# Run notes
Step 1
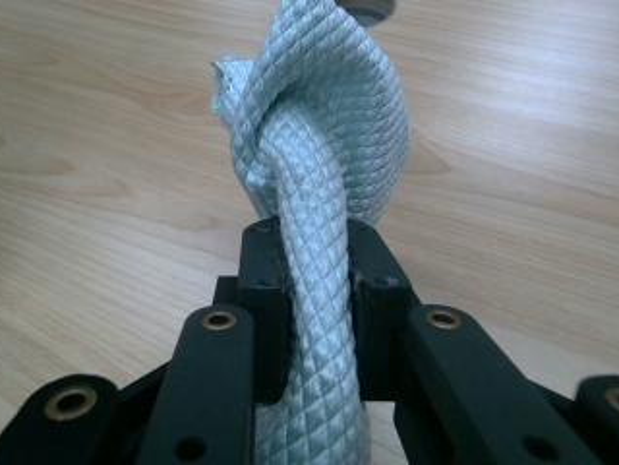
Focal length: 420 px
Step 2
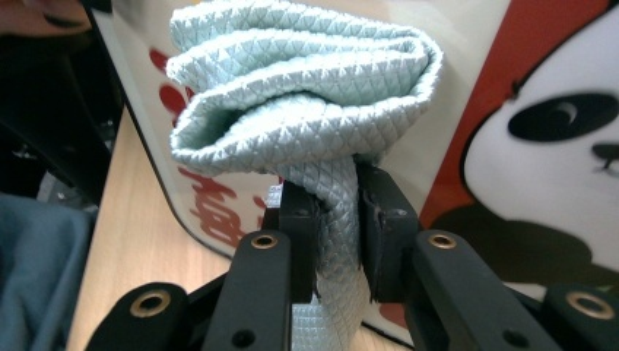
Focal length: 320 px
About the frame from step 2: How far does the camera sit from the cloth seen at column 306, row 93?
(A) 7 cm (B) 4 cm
A
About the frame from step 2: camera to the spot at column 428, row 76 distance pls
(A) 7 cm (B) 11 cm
A
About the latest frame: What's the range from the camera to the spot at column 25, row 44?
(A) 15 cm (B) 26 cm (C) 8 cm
B
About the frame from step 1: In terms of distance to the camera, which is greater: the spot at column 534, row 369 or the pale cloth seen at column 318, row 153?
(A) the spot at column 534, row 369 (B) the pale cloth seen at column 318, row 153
A
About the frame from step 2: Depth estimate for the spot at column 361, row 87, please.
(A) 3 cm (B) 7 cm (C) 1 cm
B
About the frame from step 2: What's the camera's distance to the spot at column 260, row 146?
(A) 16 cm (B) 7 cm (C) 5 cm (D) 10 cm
B
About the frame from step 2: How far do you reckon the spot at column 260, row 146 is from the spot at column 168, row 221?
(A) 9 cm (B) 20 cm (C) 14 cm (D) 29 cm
B
